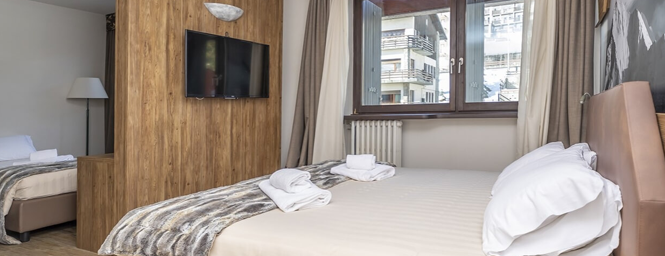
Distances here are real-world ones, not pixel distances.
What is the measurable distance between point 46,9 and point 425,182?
457 centimetres

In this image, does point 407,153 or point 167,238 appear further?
point 407,153

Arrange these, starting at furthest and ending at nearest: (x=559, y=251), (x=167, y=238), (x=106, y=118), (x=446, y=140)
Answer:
(x=106, y=118) > (x=446, y=140) > (x=167, y=238) > (x=559, y=251)

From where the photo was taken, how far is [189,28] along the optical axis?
11.2 feet

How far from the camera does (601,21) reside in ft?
9.72

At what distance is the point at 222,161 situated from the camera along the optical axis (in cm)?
376

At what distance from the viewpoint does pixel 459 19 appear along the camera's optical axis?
377cm

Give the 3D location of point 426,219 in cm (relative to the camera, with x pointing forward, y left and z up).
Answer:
(160, -33, -33)

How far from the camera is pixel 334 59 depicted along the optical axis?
409cm

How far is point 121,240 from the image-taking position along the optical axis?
62.4 inches

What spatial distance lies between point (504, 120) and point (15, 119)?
15.5ft

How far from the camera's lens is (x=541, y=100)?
10.9ft

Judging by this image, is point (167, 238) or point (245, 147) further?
point (245, 147)

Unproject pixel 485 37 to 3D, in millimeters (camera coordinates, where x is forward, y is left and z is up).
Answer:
(3693, -1263, 740)

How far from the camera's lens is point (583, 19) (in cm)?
318

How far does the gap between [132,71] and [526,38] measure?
2.85 metres

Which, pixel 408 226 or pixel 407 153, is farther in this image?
pixel 407 153

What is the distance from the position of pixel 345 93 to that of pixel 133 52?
187cm

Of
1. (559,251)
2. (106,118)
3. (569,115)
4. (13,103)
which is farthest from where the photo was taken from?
(106,118)

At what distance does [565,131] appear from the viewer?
3245 mm

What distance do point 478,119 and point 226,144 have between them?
212 cm

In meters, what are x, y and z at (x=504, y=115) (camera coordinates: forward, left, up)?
(3.49, -1.34, 0.10)

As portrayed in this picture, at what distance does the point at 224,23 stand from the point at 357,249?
2903 millimetres
